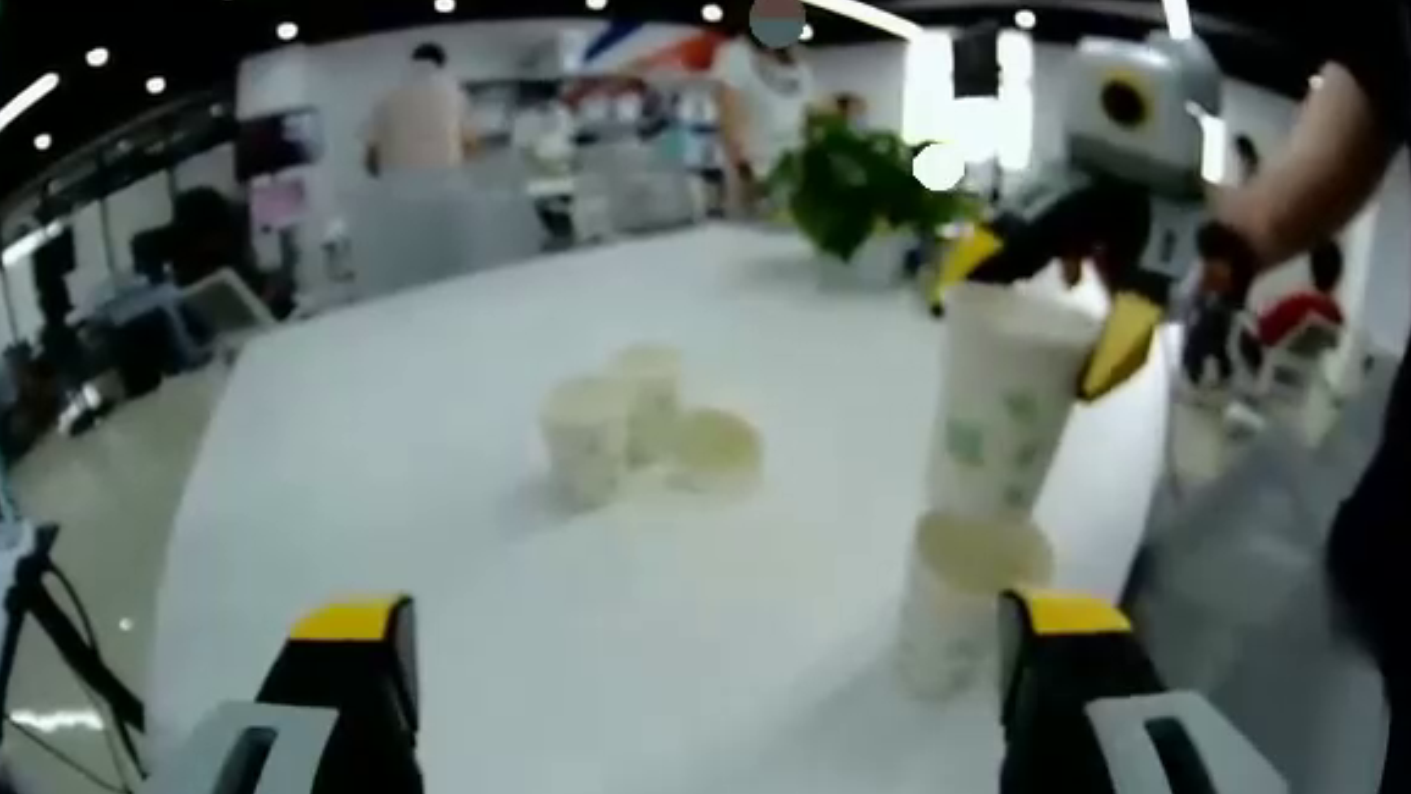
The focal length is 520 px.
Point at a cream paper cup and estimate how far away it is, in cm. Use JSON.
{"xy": [584, 414], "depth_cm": 35.6}
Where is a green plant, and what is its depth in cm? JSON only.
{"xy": [845, 186], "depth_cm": 76.1}
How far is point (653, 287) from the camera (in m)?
0.90
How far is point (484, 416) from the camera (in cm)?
50.7
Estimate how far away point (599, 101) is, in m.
4.93
